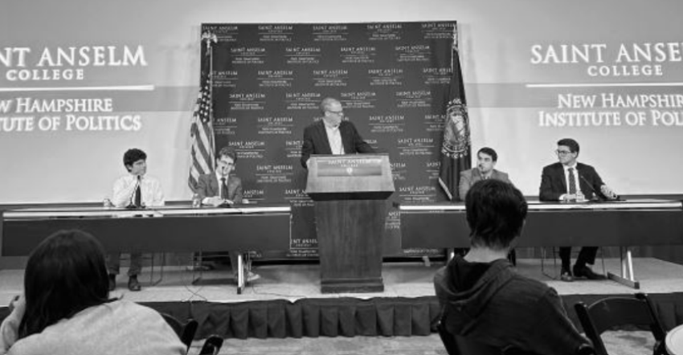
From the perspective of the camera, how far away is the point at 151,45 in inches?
216

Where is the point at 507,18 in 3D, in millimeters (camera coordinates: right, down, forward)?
(1879, -1797, 5625)

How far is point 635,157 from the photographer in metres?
5.55

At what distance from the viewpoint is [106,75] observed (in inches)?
214

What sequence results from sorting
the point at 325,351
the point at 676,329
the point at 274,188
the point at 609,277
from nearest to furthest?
the point at 676,329
the point at 325,351
the point at 609,277
the point at 274,188

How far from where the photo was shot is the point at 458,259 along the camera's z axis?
56.5 inches

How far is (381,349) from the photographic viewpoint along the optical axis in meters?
3.12

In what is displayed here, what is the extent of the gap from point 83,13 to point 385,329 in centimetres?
470

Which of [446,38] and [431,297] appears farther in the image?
[446,38]

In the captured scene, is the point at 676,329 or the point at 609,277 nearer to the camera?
the point at 676,329

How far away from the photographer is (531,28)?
5617 millimetres

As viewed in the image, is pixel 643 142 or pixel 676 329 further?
pixel 643 142

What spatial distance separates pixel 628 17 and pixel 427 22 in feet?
7.65

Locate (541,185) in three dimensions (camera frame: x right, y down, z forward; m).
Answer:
(1.83, 0.08, 4.53)

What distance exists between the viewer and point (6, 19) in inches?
212

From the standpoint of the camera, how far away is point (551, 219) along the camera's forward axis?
3859 millimetres

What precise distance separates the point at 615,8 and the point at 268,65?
13.0ft

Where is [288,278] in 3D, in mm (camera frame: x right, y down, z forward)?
(-494, 933, 4594)

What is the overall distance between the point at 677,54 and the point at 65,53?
6803 millimetres

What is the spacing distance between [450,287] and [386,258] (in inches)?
158

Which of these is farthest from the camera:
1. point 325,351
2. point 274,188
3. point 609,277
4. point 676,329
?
point 274,188

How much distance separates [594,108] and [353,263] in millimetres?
3571

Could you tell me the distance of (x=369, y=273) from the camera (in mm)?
3775
